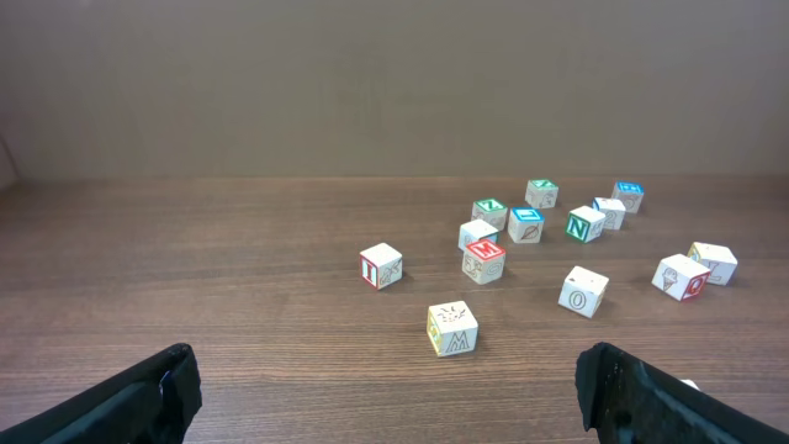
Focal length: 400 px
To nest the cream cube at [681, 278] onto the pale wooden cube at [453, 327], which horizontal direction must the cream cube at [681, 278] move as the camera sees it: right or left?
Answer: left
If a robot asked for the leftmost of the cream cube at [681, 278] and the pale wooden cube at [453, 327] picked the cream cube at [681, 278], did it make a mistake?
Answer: yes
